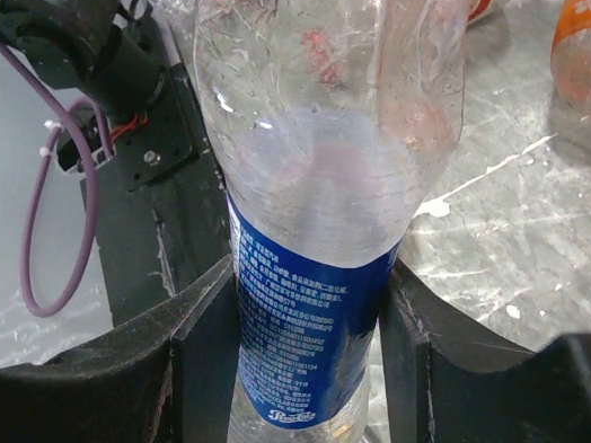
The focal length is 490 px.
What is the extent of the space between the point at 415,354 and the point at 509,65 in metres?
0.307

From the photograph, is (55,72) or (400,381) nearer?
(400,381)

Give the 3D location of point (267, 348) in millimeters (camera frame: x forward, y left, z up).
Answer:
(129, 7, -33)

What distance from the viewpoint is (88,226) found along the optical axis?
397mm

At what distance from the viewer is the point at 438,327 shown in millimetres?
87

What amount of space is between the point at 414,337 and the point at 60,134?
0.485 meters

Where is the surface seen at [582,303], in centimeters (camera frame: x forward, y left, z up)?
(25.8, -15.8, -4.5)

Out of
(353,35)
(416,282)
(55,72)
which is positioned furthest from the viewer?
(55,72)

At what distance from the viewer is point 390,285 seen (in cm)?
11.7

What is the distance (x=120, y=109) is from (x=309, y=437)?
0.358 m

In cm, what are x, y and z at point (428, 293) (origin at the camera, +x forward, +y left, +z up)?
(10.8, -3.0, -1.6)

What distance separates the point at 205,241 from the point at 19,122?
0.960 ft

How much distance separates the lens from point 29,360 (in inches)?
15.72

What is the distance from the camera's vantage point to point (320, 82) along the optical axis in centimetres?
9.1

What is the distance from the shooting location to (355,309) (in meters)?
0.119

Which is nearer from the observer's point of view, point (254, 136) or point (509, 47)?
point (254, 136)

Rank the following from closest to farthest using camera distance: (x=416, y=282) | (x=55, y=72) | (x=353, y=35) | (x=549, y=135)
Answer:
(x=353, y=35), (x=416, y=282), (x=549, y=135), (x=55, y=72)

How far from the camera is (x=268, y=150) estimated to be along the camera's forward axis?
0.313 feet

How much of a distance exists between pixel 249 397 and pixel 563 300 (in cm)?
20.0

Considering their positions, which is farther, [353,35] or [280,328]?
[280,328]

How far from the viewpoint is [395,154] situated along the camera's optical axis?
95 mm

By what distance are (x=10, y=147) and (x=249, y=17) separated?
0.511m

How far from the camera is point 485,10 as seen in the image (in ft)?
1.054
